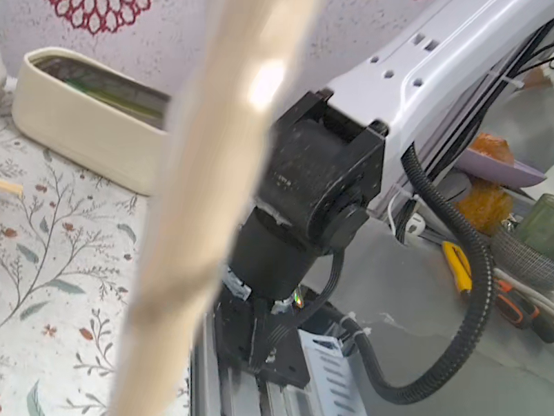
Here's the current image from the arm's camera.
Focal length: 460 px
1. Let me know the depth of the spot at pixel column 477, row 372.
51.2 cm.
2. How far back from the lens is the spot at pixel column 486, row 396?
48.4 cm.
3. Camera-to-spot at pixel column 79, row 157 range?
45.2 cm.
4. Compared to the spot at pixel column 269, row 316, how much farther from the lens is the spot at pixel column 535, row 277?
36.9 cm.
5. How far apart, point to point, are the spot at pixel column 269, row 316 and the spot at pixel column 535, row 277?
48.9 cm.
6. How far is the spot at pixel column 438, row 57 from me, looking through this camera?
37.1 cm.
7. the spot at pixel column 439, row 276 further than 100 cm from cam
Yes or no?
No.
